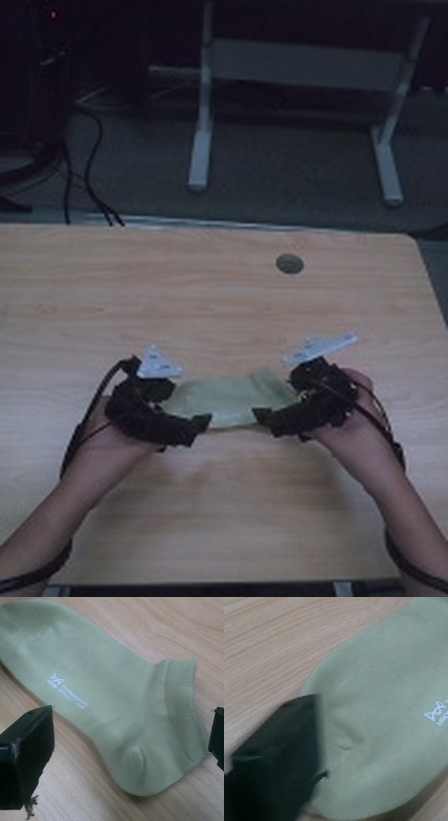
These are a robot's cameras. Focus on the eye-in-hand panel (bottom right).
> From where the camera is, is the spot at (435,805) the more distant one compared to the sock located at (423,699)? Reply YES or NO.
NO
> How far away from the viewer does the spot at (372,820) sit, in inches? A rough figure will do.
I'd estimate 5 in.
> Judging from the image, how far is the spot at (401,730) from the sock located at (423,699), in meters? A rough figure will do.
0.02 m
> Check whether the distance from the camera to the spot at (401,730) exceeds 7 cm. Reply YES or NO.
YES
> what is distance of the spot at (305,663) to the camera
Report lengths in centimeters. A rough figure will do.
The camera is 18 cm from the spot at (305,663).
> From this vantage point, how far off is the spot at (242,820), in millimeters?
That's 72 mm.
